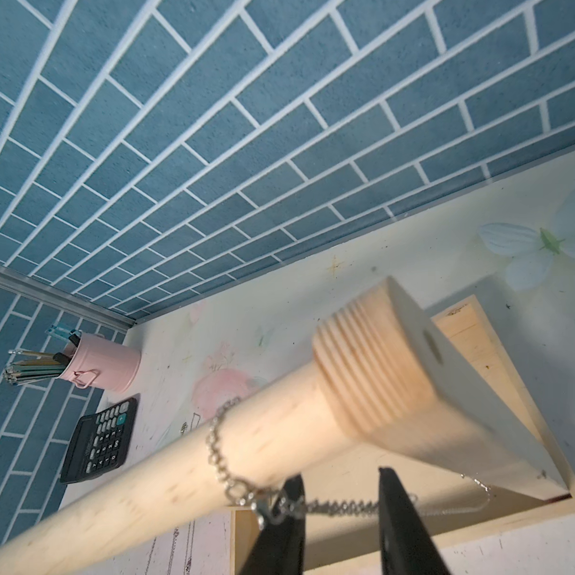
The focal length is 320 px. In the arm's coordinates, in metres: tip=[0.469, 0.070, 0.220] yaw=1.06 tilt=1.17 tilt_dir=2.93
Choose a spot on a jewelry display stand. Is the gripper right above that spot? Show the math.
Jewelry display stand: pixel (146, 478)
Spot straight below the gripper: (334, 482)
Offset right in the picture ≈ -0.023 m
Offset up in the picture ≈ -0.002 m
Picture right, in the arm's axes = (cos(yaw), sin(yaw)) = (cos(1.06), sin(1.06)) = (0.489, 0.872)
Picture up, in the arm's axes = (-sin(yaw), cos(yaw)) = (-0.872, 0.489)
Move = offset right × picture right + offset up × picture up = -0.023 × (0.489, 0.872) + (-0.002) × (-0.872, 0.489) = (-0.010, -0.021) m
New position = tip + move = (0.469, 0.070) + (-0.010, -0.021) = (0.459, 0.049) m
Distance to move = √((-0.010)² + (-0.021)²) = 0.023 m
Lined up (within 0.02 m)? 0.023 ≥ 0.02, so no
